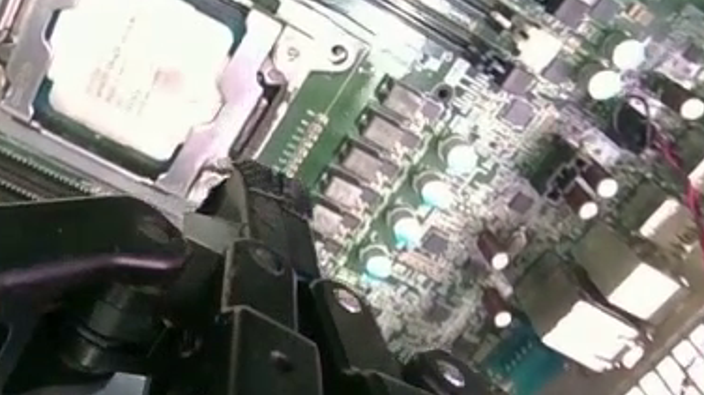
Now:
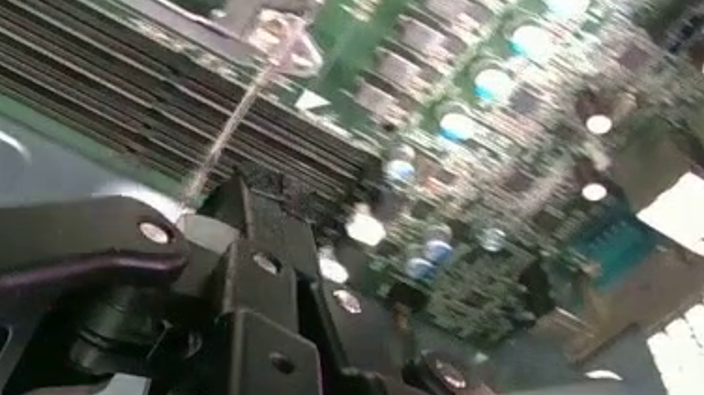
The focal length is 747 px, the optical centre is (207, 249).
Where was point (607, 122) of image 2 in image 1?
[506, 257]
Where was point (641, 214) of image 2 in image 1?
[545, 337]
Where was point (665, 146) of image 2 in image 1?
[556, 276]
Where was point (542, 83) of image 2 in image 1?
[447, 226]
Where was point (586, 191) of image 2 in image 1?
[496, 318]
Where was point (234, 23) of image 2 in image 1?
[176, 183]
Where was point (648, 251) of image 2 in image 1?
[555, 369]
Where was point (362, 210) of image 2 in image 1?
hidden
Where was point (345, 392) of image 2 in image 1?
on the gripper
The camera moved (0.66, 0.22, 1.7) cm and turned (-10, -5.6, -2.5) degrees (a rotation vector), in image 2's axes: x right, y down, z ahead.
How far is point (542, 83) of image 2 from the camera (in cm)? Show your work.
Match in image 1: (447, 226)
Lens distortion: small
Without the rotation = (447, 226) rotated by (10, 5.6, 2.5) degrees = (540, 103)
Disparity in y = 103 - 83 = 20 px
Pixels from centre = 103 - 249 = -146 px
Depth = (focal length * move down - pixels from centre * move ahead) / disparity = (747 * 0.22 - (-146) * 1.7) / 20 = (164.34 - (-248.2)) / 20 = 412.54 / 20 = 20.6 cm
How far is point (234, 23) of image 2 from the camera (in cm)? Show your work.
Match in image 1: (176, 183)
Lens distortion: small
Without the rotation = (176, 183) rotated by (10, 5.6, 2.5) degrees = (255, 48)
Disparity in y = 48 - 23 = 25 px
Pixels from centre = 48 - 249 = -201 px
Depth = (focal length * move down - pixels from centre * move ahead) / disparity = (747 * 0.22 - (-201) * 1.7) / 25 = (164.34 - (-341.7)) / 25 = 506.04 / 25 = 20.2 cm
